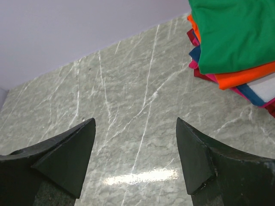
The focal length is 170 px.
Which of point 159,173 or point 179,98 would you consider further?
point 179,98

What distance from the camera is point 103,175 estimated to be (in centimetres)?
39.8

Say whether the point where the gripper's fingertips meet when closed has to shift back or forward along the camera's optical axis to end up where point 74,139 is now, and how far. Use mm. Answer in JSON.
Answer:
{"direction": "back", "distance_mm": 45}

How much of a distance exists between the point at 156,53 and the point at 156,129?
0.24 m

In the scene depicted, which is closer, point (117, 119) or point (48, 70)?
point (117, 119)

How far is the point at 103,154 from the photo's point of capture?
425mm

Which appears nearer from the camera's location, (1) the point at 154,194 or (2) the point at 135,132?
(1) the point at 154,194

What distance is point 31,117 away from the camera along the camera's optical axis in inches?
24.90

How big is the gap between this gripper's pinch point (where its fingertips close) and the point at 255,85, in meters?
0.24

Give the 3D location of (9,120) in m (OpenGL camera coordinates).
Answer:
(-0.541, -0.076, -0.689)

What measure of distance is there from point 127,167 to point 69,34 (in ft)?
1.62

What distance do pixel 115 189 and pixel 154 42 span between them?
1.405ft

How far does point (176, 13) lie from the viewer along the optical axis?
544mm

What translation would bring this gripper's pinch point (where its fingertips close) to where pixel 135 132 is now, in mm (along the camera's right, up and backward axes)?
(-9, -56, -267)

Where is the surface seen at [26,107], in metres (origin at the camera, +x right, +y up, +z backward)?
(-0.467, -0.020, -0.683)

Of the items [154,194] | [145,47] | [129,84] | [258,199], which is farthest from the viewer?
[145,47]

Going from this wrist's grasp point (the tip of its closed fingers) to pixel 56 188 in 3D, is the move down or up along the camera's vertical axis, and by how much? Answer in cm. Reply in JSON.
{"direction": "down", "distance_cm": 2.5}

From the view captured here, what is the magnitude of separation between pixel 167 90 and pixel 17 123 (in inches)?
23.87

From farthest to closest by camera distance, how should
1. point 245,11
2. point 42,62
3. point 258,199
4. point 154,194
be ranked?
point 42,62, point 154,194, point 245,11, point 258,199

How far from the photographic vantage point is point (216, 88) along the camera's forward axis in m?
0.38

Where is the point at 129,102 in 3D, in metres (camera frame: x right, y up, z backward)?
(-0.031, -0.002, -0.467)

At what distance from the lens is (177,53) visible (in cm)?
47.6

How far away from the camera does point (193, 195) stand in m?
0.10

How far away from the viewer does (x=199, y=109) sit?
37.5cm

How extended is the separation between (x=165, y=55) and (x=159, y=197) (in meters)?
0.36

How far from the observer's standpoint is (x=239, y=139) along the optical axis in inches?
12.42

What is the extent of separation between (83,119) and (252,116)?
0.43 metres
